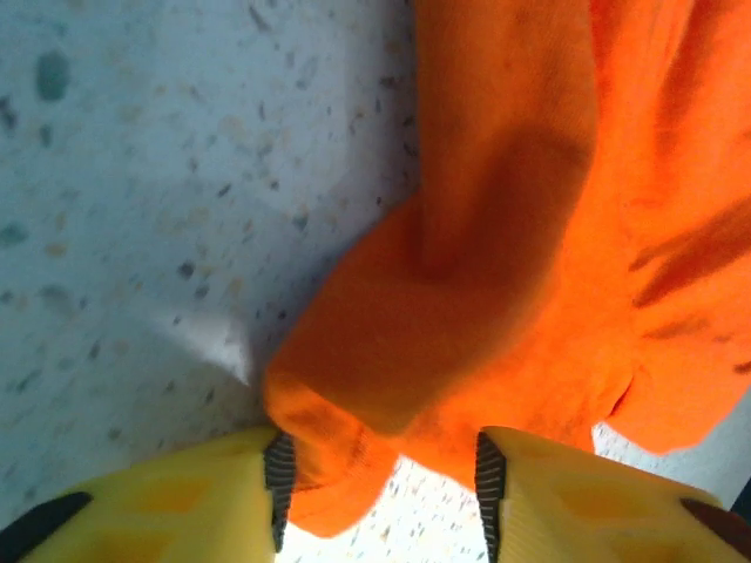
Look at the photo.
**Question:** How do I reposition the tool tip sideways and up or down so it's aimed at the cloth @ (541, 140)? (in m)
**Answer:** Slide 0.028 metres right and 0.058 metres up.

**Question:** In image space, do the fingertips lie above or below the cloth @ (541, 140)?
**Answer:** In the image, the fingertips are below the cloth @ (541, 140).

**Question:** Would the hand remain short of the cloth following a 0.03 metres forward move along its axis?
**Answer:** no

